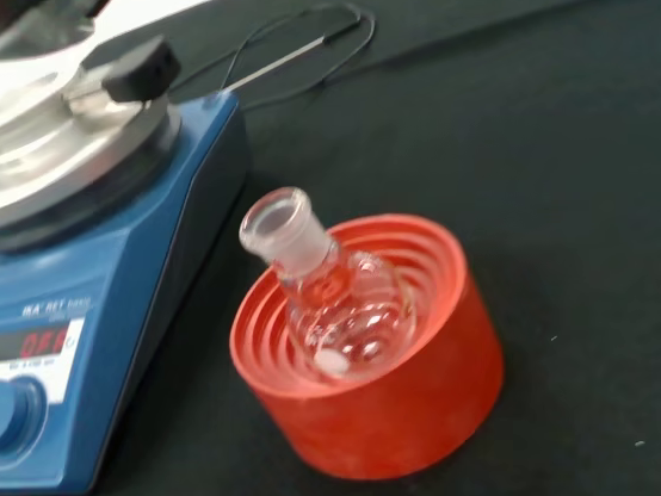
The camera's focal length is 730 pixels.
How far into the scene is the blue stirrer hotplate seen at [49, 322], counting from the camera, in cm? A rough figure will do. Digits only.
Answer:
34
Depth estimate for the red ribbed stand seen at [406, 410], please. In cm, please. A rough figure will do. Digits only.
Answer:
24
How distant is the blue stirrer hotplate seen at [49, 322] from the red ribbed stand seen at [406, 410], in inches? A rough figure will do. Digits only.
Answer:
7
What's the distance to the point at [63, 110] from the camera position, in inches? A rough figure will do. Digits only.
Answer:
15
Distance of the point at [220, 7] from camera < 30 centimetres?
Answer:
No
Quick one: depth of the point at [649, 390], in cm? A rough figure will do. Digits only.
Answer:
24
